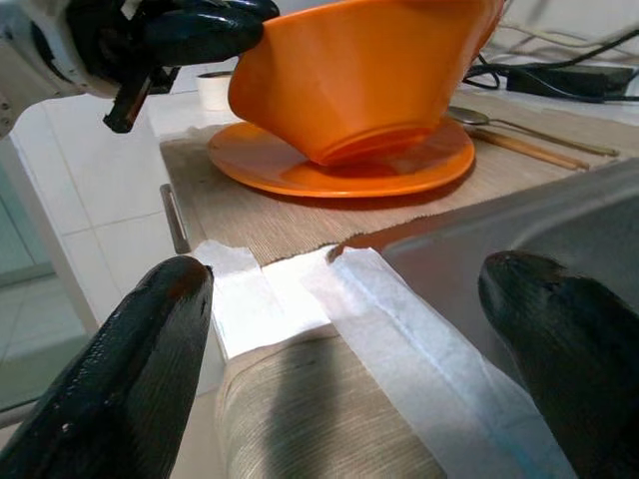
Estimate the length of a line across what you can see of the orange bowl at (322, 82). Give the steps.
Actual size ≈ 14.9 cm
Opposite edges: (231, 82), (458, 82)
Apparent size = 458 - 231 = 227 px
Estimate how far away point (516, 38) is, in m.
0.620
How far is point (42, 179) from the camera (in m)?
0.775
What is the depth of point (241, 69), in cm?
24.7
